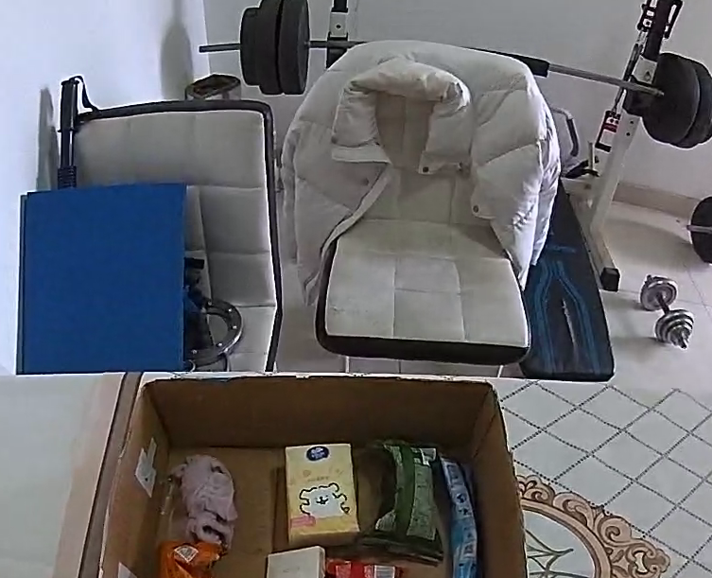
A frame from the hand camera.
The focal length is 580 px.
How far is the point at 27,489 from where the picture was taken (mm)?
537
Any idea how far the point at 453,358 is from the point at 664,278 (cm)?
115.5
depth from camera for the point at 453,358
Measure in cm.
114.2
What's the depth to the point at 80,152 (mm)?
987
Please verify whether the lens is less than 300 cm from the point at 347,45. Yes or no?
yes
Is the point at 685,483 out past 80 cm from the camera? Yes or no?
no
